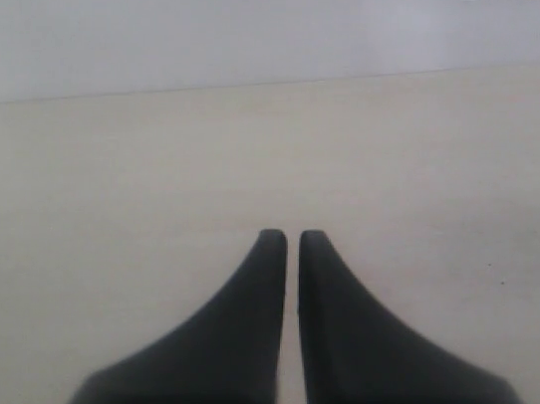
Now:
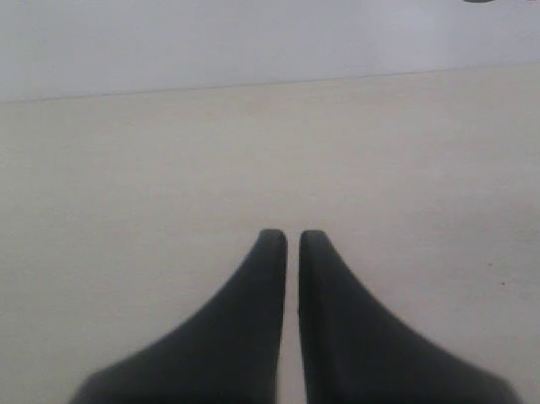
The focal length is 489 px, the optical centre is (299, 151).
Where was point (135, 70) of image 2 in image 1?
[135, 70]
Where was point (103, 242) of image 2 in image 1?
[103, 242]
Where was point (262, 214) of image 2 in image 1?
[262, 214]
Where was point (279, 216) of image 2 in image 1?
[279, 216]
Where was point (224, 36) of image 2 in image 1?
[224, 36]
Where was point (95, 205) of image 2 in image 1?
[95, 205]
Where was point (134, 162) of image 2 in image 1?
[133, 163]
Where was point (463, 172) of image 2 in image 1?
[463, 172]
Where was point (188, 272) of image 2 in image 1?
[189, 272]
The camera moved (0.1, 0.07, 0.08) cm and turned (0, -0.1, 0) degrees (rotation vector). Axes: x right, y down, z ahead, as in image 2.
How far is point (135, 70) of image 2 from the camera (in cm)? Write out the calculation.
Same point in image 1: (135, 70)
Lens distortion: small
Without the rotation = (135, 70) rotated by (0, 0.1, 0) degrees = (136, 70)
Shift in x = 136 - 135 = 1 px, too small to triangulate
Depth by eye ≈ 65.3 cm
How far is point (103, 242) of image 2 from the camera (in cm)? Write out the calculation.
Same point in image 1: (103, 242)
Lens distortion: small
Without the rotation = (103, 242) rotated by (0, 0.1, 0) degrees = (104, 242)
Shift in x = 104 - 103 = 1 px, too small to triangulate
Depth by eye ≈ 41.8 cm
